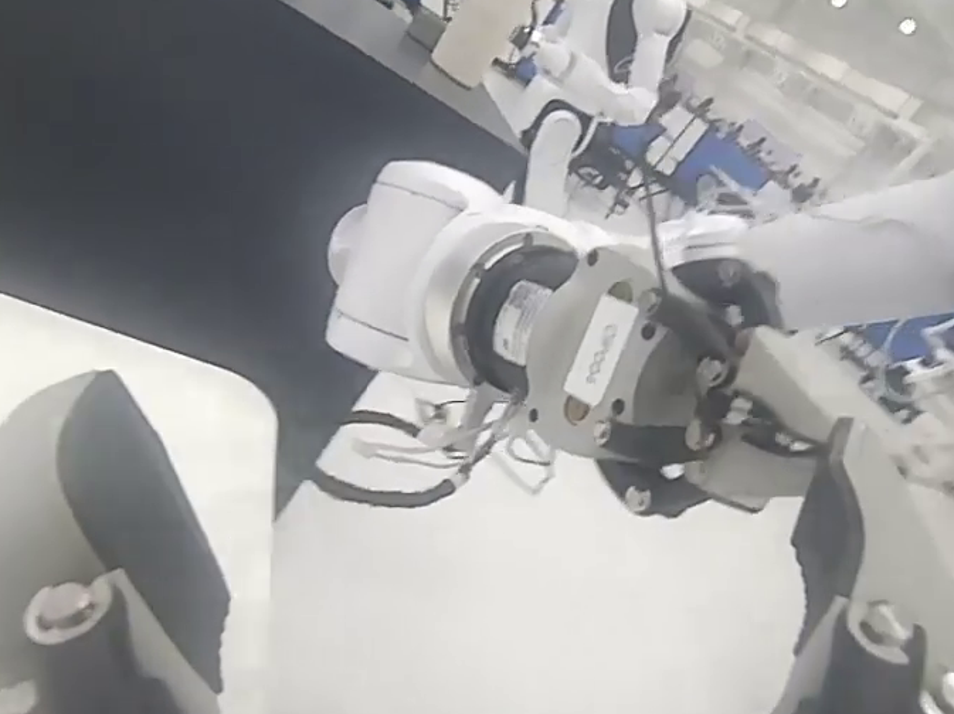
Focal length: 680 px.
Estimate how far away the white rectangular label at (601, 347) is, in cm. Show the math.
Actual size ≈ 3.6 cm
Edge pixels: (578, 400), (622, 302)
Apparent size = sqrt((622 - 578)^2 + (400 - 302)^2) = 107 px
Distance from the camera = focal length * actual size / apparent size = 680 * 3.6 / 107 = 22.9 cm
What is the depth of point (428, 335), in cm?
29.0
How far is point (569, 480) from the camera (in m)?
2.274
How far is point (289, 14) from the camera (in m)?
0.677
